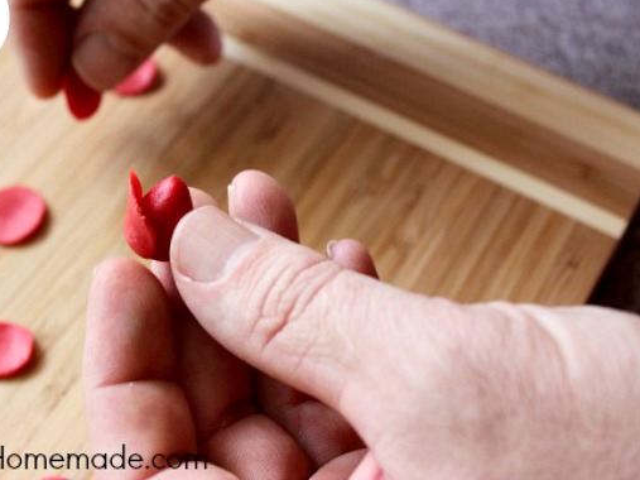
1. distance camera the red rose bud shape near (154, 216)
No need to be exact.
32 cm
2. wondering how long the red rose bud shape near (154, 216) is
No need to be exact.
2 cm
